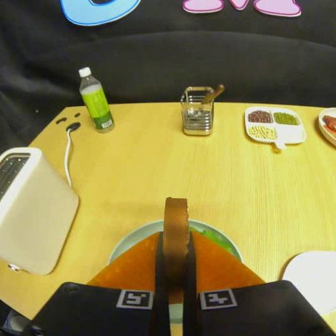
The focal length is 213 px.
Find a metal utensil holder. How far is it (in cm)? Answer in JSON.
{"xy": [198, 111], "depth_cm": 48.6}
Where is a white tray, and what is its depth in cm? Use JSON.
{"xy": [322, 278], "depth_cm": 20.7}
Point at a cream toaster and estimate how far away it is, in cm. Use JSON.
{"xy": [19, 209], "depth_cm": 21.7}
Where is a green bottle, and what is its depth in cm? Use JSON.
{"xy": [96, 101], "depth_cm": 53.9}
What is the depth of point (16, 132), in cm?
86.0
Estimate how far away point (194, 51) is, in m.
0.588
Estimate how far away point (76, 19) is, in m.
0.524
